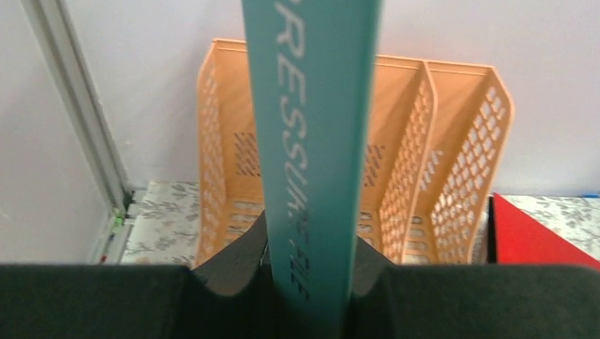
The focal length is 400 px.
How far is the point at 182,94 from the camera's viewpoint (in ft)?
1.720

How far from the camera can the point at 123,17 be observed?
445 millimetres

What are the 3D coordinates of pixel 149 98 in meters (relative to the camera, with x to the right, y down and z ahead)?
(-0.199, -0.094, 0.530)

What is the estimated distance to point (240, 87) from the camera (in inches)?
18.79

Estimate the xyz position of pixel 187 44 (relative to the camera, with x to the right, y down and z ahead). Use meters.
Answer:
(-0.133, -0.149, 0.471)

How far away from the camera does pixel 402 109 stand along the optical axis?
491 mm

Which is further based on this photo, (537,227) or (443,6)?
(537,227)

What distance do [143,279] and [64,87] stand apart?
521 millimetres

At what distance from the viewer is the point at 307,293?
7.9 centimetres

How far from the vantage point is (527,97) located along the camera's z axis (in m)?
0.537

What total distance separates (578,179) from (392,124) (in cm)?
39.6

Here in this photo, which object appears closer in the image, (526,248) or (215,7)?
(215,7)

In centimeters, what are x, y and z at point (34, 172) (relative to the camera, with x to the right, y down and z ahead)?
(-28.5, 0.3, 43.3)

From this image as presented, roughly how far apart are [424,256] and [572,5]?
1.220 ft

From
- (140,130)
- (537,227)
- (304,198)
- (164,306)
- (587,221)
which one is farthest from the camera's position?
(587,221)

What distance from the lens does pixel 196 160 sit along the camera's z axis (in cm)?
61.8

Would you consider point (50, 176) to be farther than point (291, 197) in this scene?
Yes

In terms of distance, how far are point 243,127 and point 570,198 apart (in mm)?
581

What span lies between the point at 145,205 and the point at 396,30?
0.442 meters

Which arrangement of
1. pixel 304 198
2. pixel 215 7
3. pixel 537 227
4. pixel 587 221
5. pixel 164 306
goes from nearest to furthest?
pixel 164 306, pixel 304 198, pixel 215 7, pixel 537 227, pixel 587 221

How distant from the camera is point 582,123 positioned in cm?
57.5

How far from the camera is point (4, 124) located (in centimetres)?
37.9

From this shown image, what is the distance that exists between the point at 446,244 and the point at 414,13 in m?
0.307
